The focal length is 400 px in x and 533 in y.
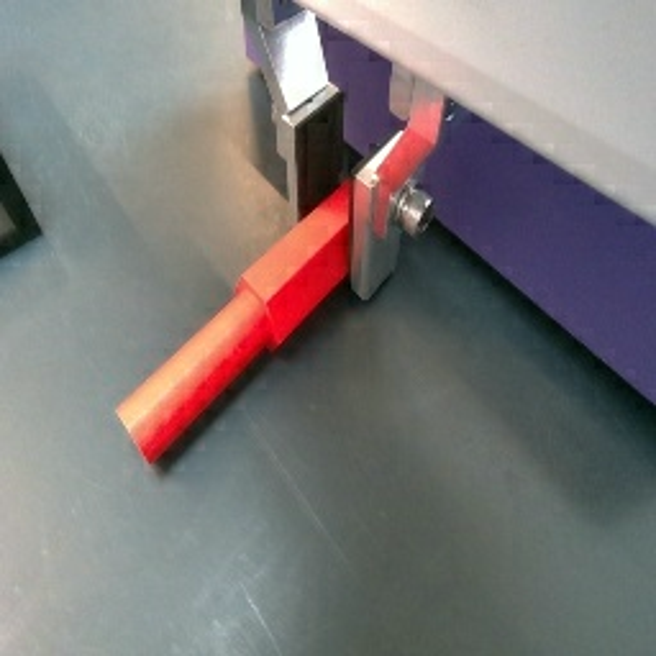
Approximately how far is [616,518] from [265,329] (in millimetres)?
111

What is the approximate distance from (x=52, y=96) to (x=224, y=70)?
0.085 metres

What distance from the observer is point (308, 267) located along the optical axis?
134mm

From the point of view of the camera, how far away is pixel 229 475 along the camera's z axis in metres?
0.114

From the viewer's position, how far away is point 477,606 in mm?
101

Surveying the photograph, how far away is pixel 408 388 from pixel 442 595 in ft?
0.151

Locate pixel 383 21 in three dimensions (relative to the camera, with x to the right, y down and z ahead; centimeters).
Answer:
(1.2, -4.4, 7.6)

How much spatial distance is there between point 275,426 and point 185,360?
0.031 meters

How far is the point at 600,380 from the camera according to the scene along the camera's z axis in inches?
5.21

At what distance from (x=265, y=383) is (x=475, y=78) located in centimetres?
8.7

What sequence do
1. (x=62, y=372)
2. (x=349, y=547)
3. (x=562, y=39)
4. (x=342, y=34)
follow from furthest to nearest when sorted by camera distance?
(x=342, y=34) → (x=62, y=372) → (x=349, y=547) → (x=562, y=39)

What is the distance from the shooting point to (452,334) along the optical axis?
13.9cm

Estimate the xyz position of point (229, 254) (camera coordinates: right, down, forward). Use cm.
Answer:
(-3.5, -2.1, 15.3)

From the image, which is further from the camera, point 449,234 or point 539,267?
point 449,234

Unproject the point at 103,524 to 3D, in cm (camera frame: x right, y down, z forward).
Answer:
(-5.9, 4.0, 10.7)

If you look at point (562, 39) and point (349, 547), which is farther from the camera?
point (349, 547)

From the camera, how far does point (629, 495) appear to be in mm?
115

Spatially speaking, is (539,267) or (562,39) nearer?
(562,39)

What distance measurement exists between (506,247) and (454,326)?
0.028 meters

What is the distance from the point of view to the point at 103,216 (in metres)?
0.160

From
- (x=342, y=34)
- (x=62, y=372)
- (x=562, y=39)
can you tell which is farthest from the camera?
(x=342, y=34)

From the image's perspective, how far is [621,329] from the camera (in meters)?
0.121

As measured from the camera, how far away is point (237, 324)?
0.414 feet
